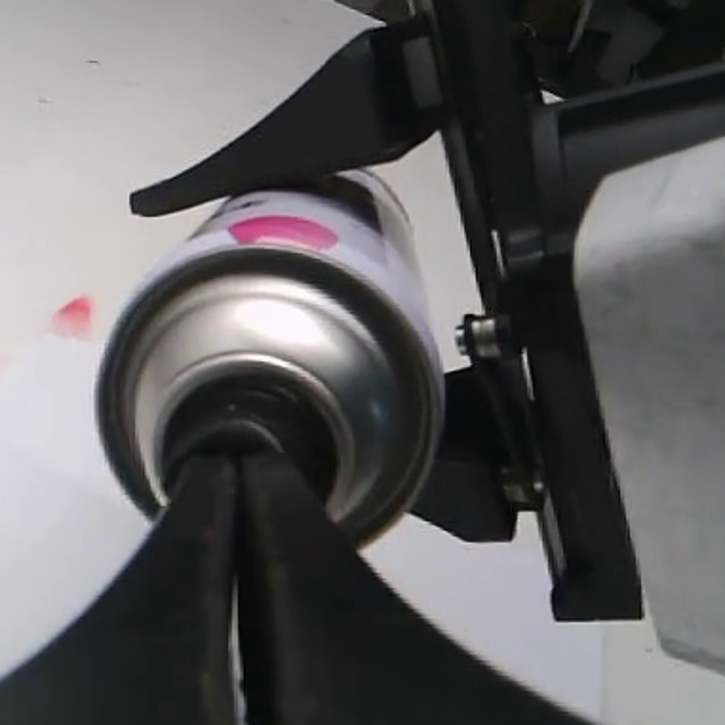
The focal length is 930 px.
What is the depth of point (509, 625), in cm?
32.8
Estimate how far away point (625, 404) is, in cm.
12.4
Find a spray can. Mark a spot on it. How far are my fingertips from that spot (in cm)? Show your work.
Where the fingertips would meet: pixel (243, 561), depth: about 12.0 cm
Spray can: pixel (273, 372), depth: about 13.6 cm
Forward = object depth - fingertip depth = 13.6 - 12.0 = 1.6 cm
Right of the fingertips: about 0.5 cm
Down from the fingertips: about -2.3 cm
Distance = sqrt(forward^2 + right^2 + down^2) = sqrt(1.6^2 + 0.5^2 + (-2.3)^2) = 2.8 cm
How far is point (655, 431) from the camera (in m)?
0.12
